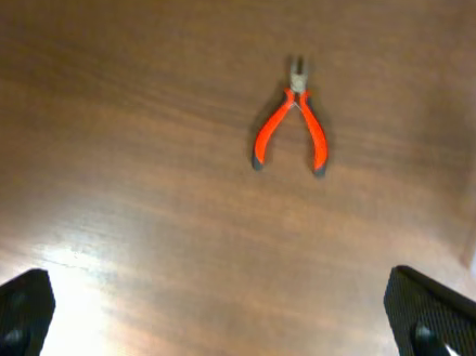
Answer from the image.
Q: Does the pliers seen at x=297, y=95 appear on the left or right relative to the tool tip?
A: I'm going with right.
